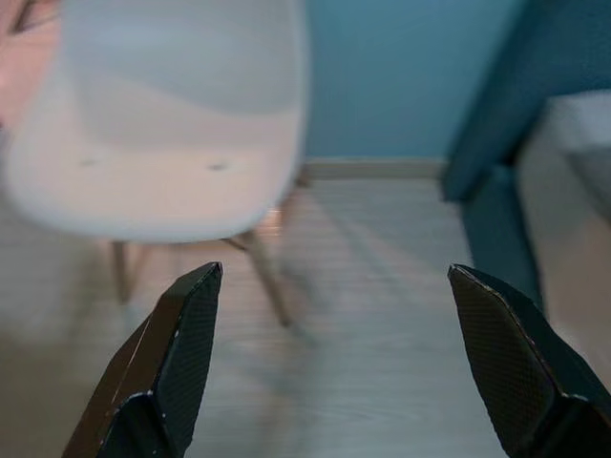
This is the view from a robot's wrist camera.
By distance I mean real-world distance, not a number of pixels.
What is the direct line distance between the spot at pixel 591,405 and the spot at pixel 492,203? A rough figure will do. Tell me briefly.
Roughly 32 inches.
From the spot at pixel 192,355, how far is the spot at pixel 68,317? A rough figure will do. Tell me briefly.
Close to 35 inches.
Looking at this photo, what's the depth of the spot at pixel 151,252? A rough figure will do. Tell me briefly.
35 inches, roughly.
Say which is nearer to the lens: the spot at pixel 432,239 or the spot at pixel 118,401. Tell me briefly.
The spot at pixel 118,401 is nearer.
